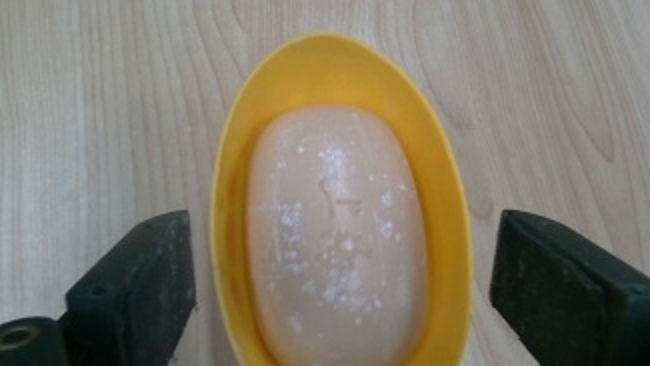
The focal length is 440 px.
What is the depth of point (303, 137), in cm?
13.6
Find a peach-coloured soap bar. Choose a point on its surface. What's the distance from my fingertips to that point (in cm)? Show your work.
Where the fingertips would meet: at (343, 241), depth ≈ 11.2 cm
Peach-coloured soap bar: at (335, 235), depth ≈ 12.7 cm
Forward = object depth - fingertip depth = 12.7 - 11.2 = 1.5 cm
Right of the fingertips ≈ -0.1 cm
Down from the fingertips ≈ -0.1 cm
Distance = √(forward² + right² + down²) = √(1.5² + (-0.1)² + (-0.1)²) = 1.5 cm
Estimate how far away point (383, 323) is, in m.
0.13
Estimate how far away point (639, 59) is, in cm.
21.0
